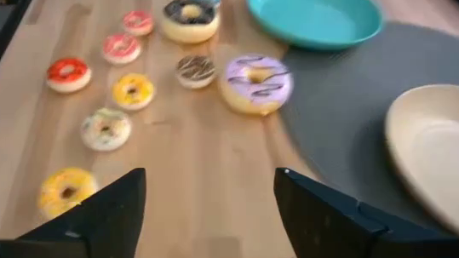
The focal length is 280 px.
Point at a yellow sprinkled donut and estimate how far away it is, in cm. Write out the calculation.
Position in the image: (134, 90)
Opposite edges: (119, 106), (146, 78)
Apparent size = sqrt((146 - 119)^2 + (106 - 78)^2) = 39 px
Physical size: about 4.5 cm
Depth = focal length * physical size / apparent size = 280 * 4.5 / 39 = 32.3 cm
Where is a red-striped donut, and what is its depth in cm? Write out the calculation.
Position in the image: (67, 70)
Opposite edges: (48, 70), (87, 70)
Apparent size = 87 - 48 = 39 px
Physical size: about 4.4 cm
Depth = focal length * physical size / apparent size = 280 * 4.4 / 39 = 31.6 cm
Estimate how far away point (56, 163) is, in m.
0.271
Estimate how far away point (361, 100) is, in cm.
33.9
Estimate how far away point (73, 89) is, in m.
0.319
